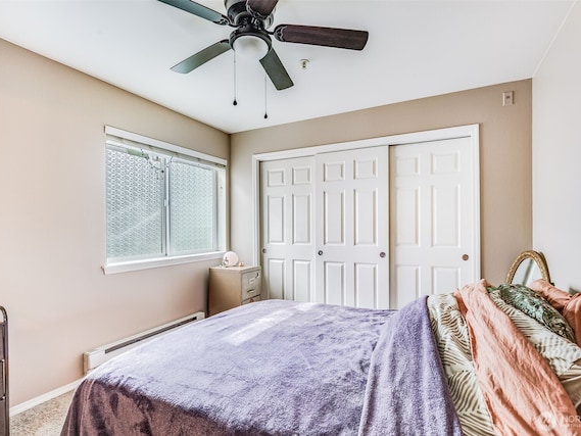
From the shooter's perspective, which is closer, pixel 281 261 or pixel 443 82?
pixel 443 82

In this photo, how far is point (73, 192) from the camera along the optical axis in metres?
2.39

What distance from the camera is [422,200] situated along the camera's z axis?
2.92 meters

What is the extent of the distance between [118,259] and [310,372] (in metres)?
2.30

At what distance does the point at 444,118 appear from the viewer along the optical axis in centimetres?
277

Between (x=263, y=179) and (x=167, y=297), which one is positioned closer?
(x=167, y=297)

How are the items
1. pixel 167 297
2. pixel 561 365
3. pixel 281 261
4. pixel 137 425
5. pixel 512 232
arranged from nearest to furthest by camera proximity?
1. pixel 561 365
2. pixel 137 425
3. pixel 512 232
4. pixel 167 297
5. pixel 281 261

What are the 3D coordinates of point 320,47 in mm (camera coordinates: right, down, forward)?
(207, -1169, 2036)

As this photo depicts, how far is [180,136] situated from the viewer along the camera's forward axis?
335cm

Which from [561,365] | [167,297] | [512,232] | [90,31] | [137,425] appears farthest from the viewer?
[167,297]

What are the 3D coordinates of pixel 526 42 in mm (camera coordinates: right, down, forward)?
(1597, -1186, 1939)

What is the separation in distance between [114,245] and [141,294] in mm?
523

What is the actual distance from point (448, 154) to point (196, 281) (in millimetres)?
3008

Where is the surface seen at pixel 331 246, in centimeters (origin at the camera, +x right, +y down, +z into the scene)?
(47, 33, 340)

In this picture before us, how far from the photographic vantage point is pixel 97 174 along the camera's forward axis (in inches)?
101

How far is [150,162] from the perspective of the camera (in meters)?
3.07

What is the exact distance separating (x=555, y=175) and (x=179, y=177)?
11.0ft

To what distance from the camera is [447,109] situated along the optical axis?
2.75 meters

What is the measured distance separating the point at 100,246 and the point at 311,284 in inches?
84.8

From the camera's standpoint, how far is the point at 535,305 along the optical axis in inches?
43.1

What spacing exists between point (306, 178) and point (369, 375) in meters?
2.76

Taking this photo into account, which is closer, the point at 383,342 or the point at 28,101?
the point at 383,342

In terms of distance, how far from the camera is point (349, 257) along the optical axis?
3.28 metres
